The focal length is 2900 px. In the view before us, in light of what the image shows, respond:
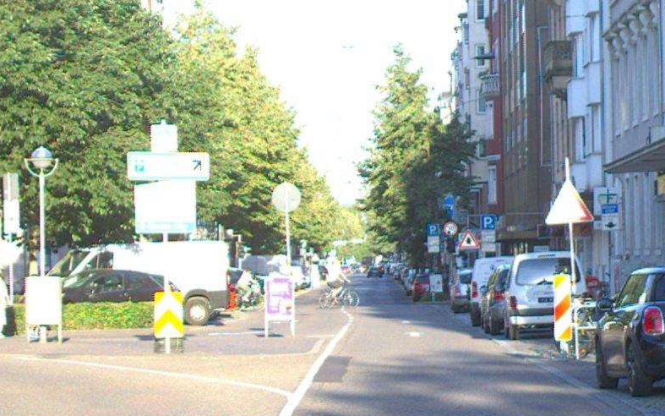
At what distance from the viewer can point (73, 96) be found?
7078cm

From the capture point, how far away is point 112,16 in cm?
7960

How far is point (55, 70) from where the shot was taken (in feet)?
230

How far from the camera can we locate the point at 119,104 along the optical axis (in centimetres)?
7162

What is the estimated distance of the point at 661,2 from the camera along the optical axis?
78480 millimetres

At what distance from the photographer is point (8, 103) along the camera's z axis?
70.7 meters
